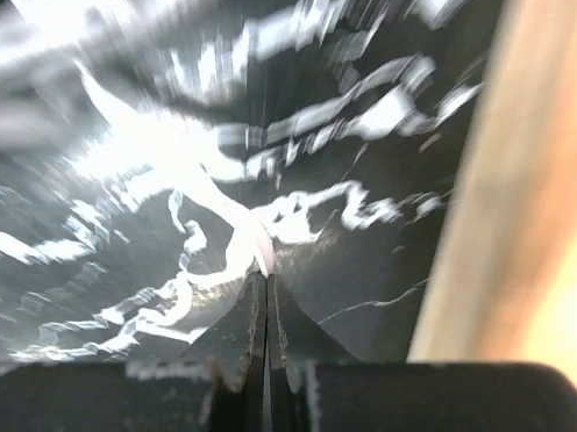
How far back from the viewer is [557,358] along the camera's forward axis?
0.230 m

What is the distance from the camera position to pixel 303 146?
19.2 cm

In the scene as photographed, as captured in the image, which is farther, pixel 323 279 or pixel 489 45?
pixel 323 279

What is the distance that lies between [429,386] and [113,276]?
0.652ft

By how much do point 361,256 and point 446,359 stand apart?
2.22 inches

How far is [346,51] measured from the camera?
0.180 meters

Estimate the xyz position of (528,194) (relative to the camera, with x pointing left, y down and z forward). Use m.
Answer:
(-0.079, -0.007, 0.153)

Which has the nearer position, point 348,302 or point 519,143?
point 519,143

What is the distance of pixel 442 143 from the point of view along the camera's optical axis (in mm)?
195

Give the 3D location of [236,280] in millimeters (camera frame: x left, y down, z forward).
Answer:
(24, 30, 212)

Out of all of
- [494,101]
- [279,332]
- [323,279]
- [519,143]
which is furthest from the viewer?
[323,279]

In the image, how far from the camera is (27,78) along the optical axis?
0.577 feet

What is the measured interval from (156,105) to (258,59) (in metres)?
0.045

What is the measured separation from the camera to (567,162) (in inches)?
5.74

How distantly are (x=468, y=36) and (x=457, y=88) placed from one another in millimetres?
20

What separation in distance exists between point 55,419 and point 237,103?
16.5 centimetres

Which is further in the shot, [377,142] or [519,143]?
[377,142]

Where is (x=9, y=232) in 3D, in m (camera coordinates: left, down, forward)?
(0.125, 0.008, 0.199)

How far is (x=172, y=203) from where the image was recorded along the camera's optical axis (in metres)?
0.198

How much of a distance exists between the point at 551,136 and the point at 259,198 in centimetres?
11.1

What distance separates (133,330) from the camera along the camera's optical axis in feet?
0.720

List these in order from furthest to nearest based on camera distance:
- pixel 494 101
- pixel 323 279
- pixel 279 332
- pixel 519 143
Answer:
1. pixel 323 279
2. pixel 494 101
3. pixel 519 143
4. pixel 279 332

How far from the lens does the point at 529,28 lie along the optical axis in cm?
16.5
